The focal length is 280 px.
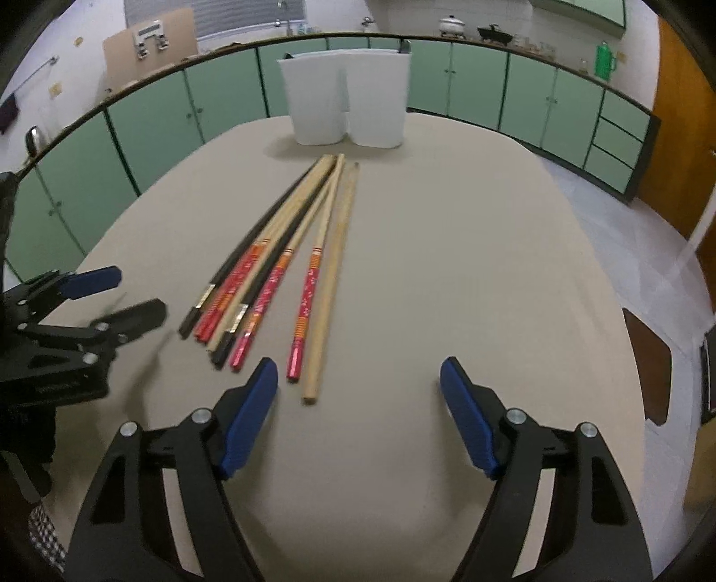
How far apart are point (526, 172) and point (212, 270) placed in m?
0.350

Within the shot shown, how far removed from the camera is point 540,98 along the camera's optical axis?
1.244 metres

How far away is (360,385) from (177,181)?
369mm

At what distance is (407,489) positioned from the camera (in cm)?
9.5

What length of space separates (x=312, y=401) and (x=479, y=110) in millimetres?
2364

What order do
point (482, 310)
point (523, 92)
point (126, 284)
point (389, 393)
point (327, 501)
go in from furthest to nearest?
point (523, 92), point (126, 284), point (482, 310), point (389, 393), point (327, 501)

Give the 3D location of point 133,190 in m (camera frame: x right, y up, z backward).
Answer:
(-1.163, 0.526, -0.978)

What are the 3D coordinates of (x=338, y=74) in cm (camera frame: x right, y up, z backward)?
(-2.2, 23.8, -22.9)

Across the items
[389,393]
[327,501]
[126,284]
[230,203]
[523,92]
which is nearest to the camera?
[327,501]

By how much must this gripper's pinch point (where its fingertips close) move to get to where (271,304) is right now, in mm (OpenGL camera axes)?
(-54, 29, -31)

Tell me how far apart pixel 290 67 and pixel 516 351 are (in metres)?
0.339

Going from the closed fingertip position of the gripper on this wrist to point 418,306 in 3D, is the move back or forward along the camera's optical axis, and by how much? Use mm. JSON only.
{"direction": "forward", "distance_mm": 26}

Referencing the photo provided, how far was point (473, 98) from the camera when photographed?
5.345 ft

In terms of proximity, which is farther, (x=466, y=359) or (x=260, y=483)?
(x=466, y=359)

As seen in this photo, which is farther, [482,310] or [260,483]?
[482,310]

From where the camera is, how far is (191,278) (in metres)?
0.179

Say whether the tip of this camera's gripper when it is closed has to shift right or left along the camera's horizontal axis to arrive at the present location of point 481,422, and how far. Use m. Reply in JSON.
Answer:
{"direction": "right", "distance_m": 0.038}

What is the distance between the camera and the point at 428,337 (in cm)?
14.3

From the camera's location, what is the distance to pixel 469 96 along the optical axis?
64.58 inches

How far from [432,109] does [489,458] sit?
2.579 metres

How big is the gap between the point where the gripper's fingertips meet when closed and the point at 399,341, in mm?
26

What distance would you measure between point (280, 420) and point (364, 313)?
74mm

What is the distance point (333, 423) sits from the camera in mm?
117

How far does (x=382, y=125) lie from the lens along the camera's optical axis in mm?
276

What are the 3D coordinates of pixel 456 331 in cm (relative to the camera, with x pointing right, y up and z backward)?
(5.4, -2.2, -14.3)

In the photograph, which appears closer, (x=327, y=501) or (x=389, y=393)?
(x=327, y=501)

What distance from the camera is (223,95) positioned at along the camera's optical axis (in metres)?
1.058
